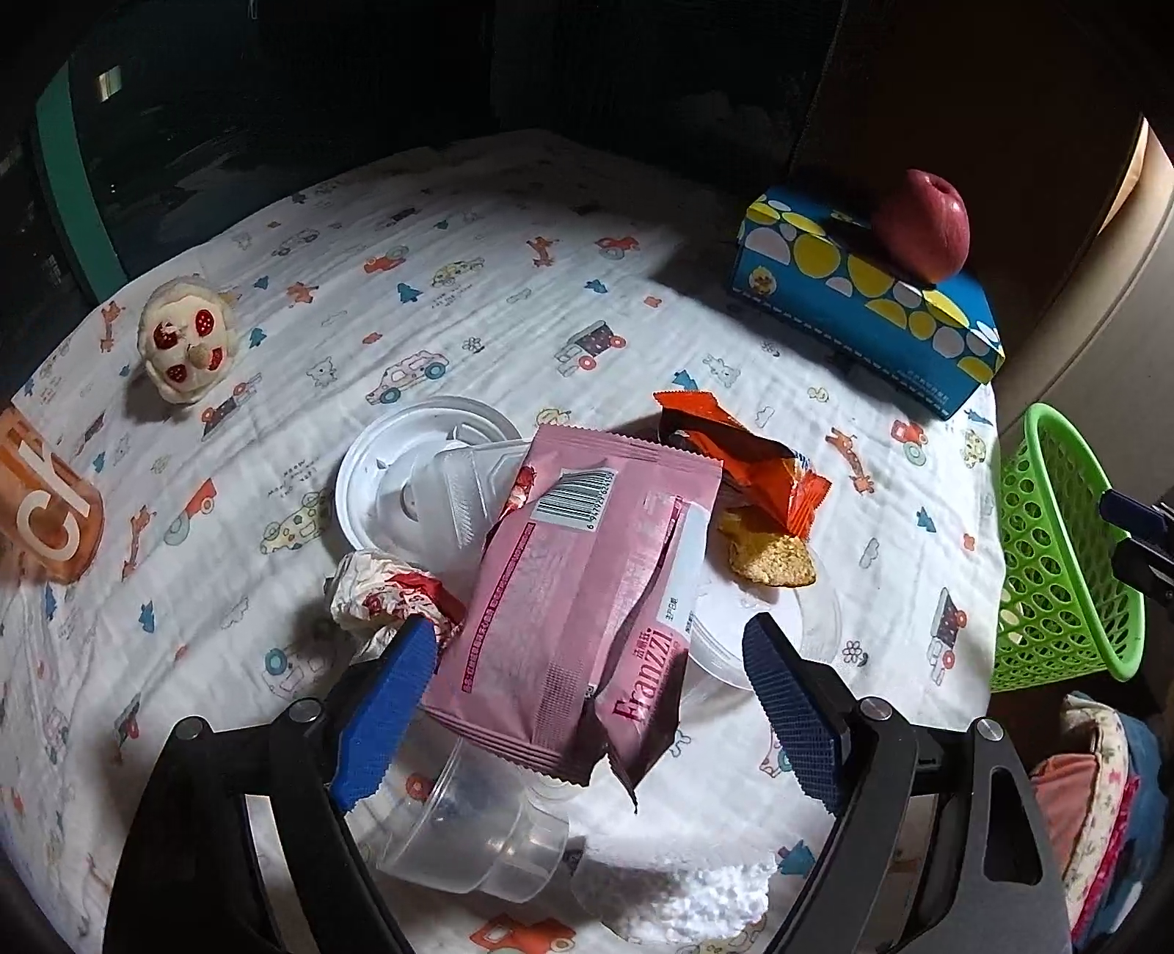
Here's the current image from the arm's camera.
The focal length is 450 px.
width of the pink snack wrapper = 6.7cm
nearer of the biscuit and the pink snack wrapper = the pink snack wrapper
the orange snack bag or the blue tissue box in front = the orange snack bag
